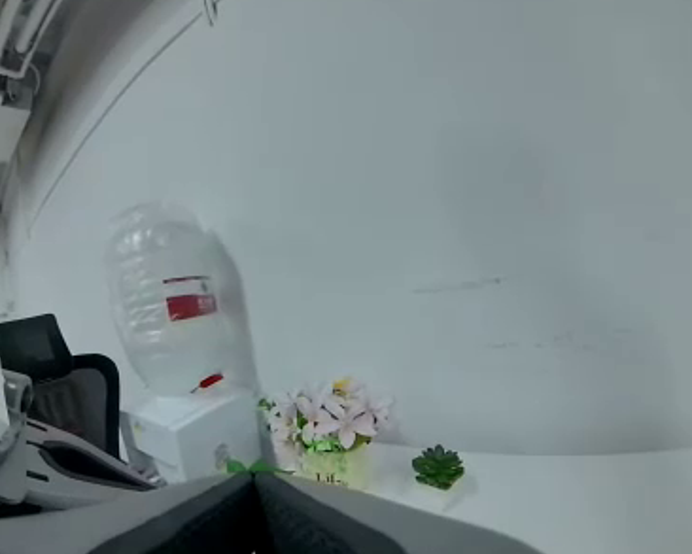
> Point (227, 447) is how far from the camera (metres)? Just the number.
0.590
> Tell me the distance from the camera to point (173, 95). Report lengths in metres. Just the number.
0.860
> How far is point (220, 121) from where the picture was taken (metres)? Just the number.
0.774
> Is point (193, 273) at less than 0.34 m from the camera?
No.
> i need the depth for point (350, 428)
Report lengths in metres. Just the number.
0.348
